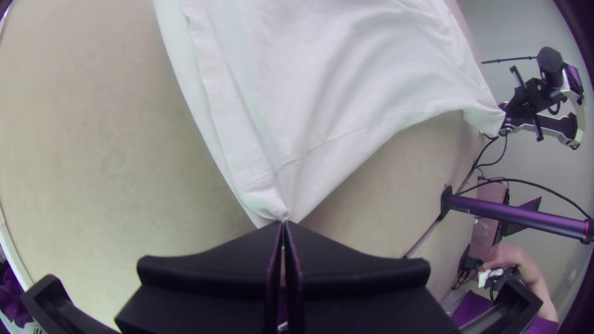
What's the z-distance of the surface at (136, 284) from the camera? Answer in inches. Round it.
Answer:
5
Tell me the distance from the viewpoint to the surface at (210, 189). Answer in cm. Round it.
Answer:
16
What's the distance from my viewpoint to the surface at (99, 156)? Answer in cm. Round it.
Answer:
12
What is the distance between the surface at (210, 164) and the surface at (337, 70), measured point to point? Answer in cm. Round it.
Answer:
14
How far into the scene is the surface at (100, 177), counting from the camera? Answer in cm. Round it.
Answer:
12
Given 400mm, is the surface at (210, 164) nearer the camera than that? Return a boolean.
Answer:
true
